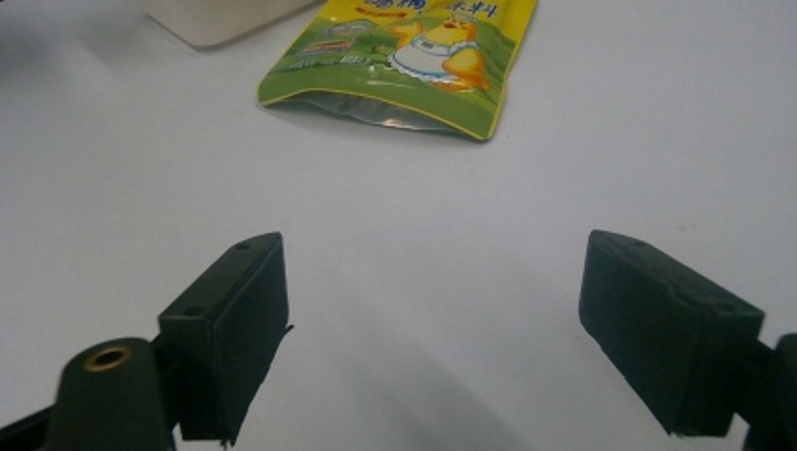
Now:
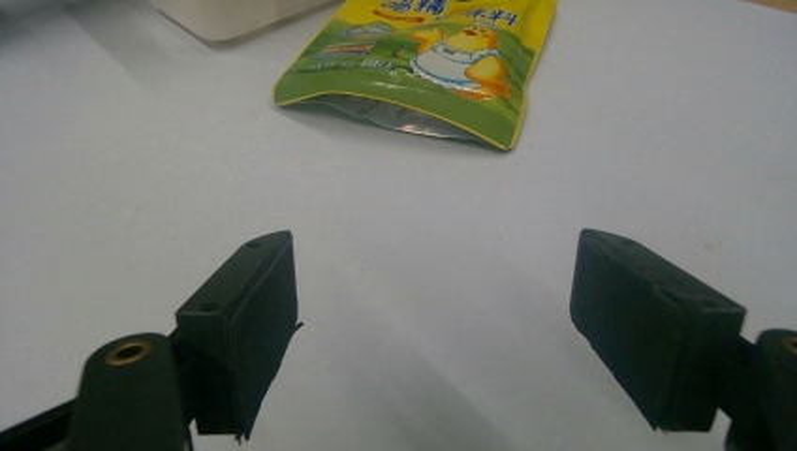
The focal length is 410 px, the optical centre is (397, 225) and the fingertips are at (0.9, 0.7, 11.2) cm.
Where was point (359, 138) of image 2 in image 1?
[341, 133]
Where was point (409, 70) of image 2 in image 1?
[387, 65]
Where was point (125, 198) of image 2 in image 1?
[114, 199]
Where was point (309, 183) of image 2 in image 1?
[292, 179]
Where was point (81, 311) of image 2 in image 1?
[72, 310]
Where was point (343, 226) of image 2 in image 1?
[326, 221]
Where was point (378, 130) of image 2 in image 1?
[360, 125]
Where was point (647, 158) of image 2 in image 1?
[629, 145]
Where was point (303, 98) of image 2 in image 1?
[286, 96]
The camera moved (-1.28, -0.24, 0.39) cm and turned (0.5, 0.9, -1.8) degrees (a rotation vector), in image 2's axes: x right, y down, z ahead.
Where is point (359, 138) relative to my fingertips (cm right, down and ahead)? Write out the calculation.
In image 1: (341, 133)
Lens distortion: small
Without the rotation = (341, 133) rotated by (-0.5, -0.9, 1.8) degrees = (337, 135)
Parallax in x = 337 − 359 = -22 px
Pixels from centre = 337 − 397 = -60 px
Depth = (focal length × move right − pixels from centre × move ahead) / parallax = (410 × (-1.28) − (-60) × 0.39) / (-22) = (-524.8 − (-23.4)) / (-22) = -501.4 / (-22) = 22.8 cm
Right of the camera = (x − centre x) × depth / focal length = (359 − 397) × 22.8 / 410 = -2.1 cm
Down from the camera = (y − centre y) × depth / focal length = (138 − 225) × 22.8 / 410 = -4.8 cm
Offset = (right, down, depth) − fingertips = (-2.1, -4.8, 22.8) − (0.9, 0.7, 11.2) = (-3.0, -5.5, 11.6) cm
If I closed now, would that point be between the fingertips? no
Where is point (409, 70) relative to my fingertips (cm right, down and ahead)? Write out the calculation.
In image 1: (387, 65)
Lens distortion: small
Without the rotation = (387, 65) rotated by (-0.5, -0.9, 1.8) degrees = (386, 69)
Parallax in x = 386 − 409 = -23 px
Pixels from centre = 386 − 397 = -11 px
Depth = (focal length × move right − pixels from centre × move ahead) / parallax = (410 × (-1.28) − (-11) × 0.39) / (-23) = (-524.8 − (-4.29)) / (-23) = -520.51 / (-23) = 22.6 cm
Right of the camera = (x − centre x) × depth / focal length = (409 − 397) × 22.6 / 410 = 0.7 cm
Down from the camera = (y − centre y) × depth / focal length = (70 − 225) × 22.6 / 410 = -8.5 cm
Offset = (right, down, depth) − fingertips = (0.7, -8.5, 22.6) − (0.9, 0.7, 11.2) = (-0.2, -9.2, 11.4) cm
If I closed now, would that point be between the fingertips? no
